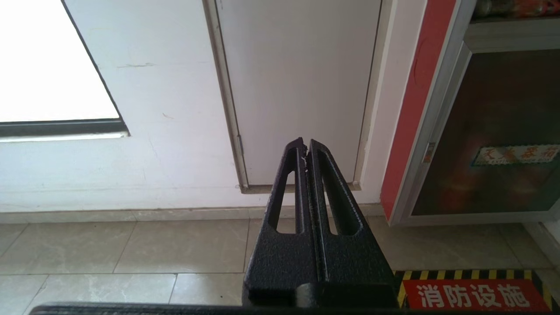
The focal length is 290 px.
**Farther one, point x=488, y=19 or the tiled floor near x=131, y=245?**
Looks like the tiled floor near x=131, y=245.

**Assess if point x=433, y=187 is at a larger distance from the camera than point x=163, y=230. True or false?**
False.

**Pick the nearer of point x=330, y=80 and point x=102, y=263.**
It looks like point x=330, y=80 is nearer.

**What distance is point x=536, y=86 from the camera at?**
It's about 77.8cm away.

**Next, the distance between the tiled floor near x=131, y=245 and point x=330, y=80.**
That's roughly 119.0cm.

**What depth does the camera see point x=163, y=35 at?**
Estimated at 87.5cm.

